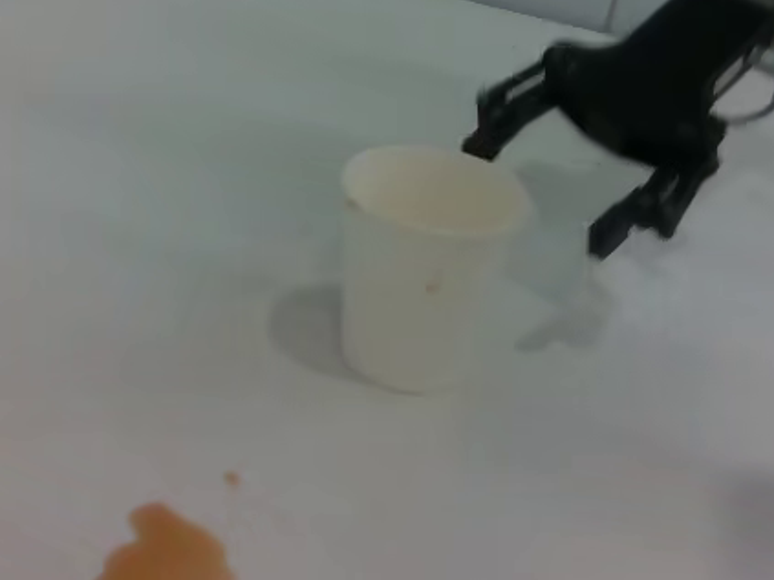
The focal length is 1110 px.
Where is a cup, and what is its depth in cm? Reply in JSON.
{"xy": [430, 268], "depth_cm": 40.7}
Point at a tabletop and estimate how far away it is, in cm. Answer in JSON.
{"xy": [24, 209], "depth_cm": 52.7}
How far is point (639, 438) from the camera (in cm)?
44.5
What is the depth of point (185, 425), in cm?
41.0
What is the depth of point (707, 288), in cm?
55.9
